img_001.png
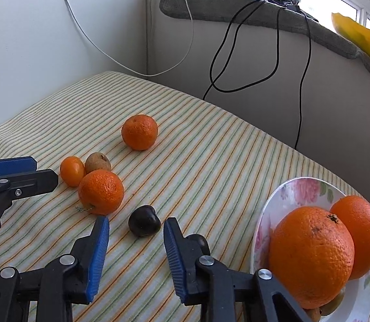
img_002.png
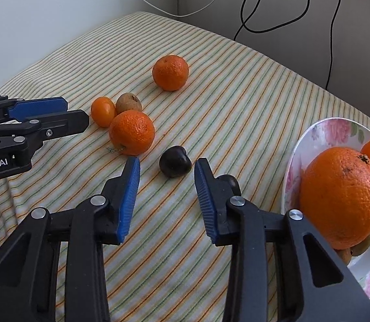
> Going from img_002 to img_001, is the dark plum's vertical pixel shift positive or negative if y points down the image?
positive
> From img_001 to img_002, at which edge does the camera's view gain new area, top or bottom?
bottom
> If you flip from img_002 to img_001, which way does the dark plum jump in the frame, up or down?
down
